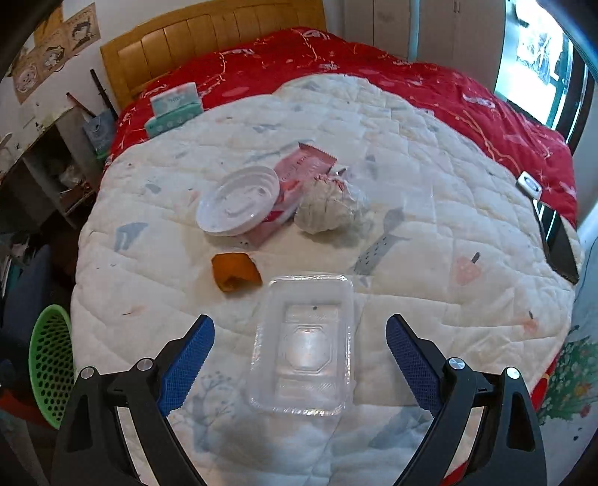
Rotating the image by a full turn, which half holds the tissue box @ (x=176, y=107), right or left?
(1) right
(2) left
=> 2
With pixel rows counted downward from the top edge, which has the smaller row number, the orange peel or the pink wrapper?
(1) the orange peel
(2) the pink wrapper
=> 2
